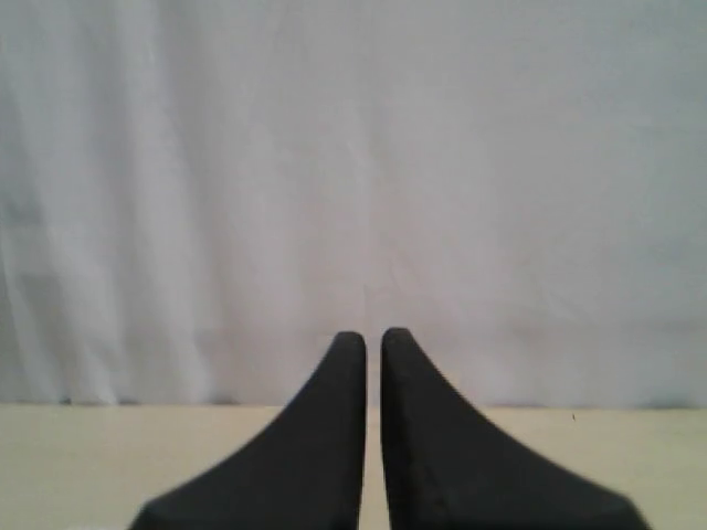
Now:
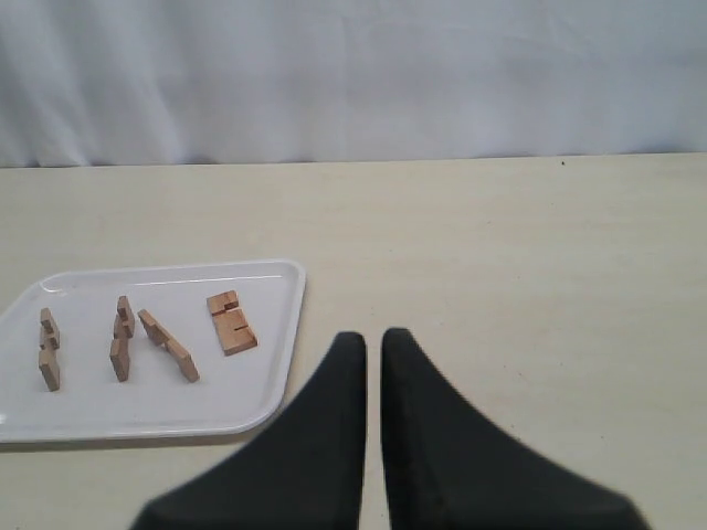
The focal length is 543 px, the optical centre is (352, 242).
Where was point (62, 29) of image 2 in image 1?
[117, 285]
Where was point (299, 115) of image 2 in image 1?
hidden
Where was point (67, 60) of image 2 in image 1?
[117, 310]
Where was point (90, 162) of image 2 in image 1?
[118, 401]
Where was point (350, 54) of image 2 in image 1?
[368, 311]
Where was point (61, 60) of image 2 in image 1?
[111, 310]
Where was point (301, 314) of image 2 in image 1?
out of view
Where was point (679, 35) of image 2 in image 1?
[662, 305]
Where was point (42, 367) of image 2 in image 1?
out of view
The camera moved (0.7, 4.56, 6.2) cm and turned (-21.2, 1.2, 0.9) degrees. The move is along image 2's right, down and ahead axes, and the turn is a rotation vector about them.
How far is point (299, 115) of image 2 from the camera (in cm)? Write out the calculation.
In image 1: hidden, so can't triangulate
Depth ≈ 68.6 cm
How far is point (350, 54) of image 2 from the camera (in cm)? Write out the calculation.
In image 1: (368, 311)
Lens distortion: small
Corrected for the turn = (368, 311) rotated by (21.2, -1.2, -0.9) degrees = (356, 107)
Parallax in y = 107 − 54 = 53 px
Pixels from centre = 107 − 242 = -135 px
Depth = (focal length × move down − pixels from centre × move ahead) ÷ parallax = (543 × 4.56 − (-135) × 6.2) ÷ 53 = (2476.08 − (-837)) ÷ 53 = 3313.08 ÷ 53 = 62.5 cm
